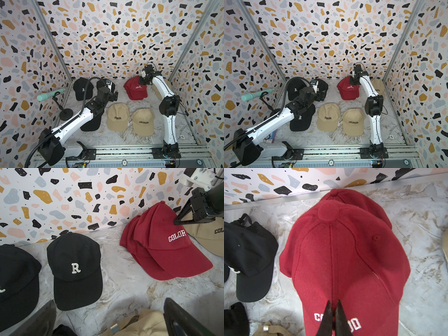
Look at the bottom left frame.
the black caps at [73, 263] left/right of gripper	Left
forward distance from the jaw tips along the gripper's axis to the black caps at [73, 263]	218 mm
